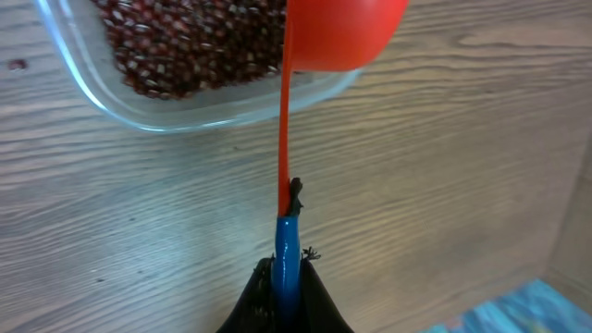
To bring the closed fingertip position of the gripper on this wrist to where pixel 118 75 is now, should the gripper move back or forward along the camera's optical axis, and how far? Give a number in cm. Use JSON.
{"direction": "forward", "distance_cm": 7.9}

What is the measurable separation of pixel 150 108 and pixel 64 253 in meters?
0.150

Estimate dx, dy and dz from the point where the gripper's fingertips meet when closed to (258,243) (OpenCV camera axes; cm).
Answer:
(-3.4, 4.2, 20.0)

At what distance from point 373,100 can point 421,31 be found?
72 mm

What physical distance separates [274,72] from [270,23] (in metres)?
0.032

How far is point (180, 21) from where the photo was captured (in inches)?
7.00

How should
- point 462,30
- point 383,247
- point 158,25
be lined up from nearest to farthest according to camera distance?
point 158,25
point 462,30
point 383,247

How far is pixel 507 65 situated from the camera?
1.016 feet

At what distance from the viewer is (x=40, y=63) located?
186 millimetres

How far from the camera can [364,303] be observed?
1.259 ft

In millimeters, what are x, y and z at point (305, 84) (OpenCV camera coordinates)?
(10, -65, 243)

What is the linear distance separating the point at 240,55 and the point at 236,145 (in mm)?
79

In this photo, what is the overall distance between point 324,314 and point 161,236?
23.3 cm

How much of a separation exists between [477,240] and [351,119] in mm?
286

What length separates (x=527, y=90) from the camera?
0.334 m

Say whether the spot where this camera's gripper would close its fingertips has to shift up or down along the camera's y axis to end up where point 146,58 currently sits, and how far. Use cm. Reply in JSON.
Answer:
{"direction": "up", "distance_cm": 9.7}

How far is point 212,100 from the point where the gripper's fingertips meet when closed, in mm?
141

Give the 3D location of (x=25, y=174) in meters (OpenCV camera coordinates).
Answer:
(-0.186, 0.006, 0.206)

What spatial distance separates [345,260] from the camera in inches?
13.47

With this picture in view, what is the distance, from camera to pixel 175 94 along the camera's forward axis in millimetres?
179

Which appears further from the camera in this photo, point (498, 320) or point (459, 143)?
point (498, 320)

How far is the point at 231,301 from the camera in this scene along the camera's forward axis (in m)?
0.312

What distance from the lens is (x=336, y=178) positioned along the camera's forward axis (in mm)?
294

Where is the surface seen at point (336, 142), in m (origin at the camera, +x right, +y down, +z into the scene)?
(0.040, -0.021, 0.279)

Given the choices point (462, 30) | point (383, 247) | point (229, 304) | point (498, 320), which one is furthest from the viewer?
point (498, 320)

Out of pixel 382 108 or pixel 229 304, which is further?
pixel 229 304
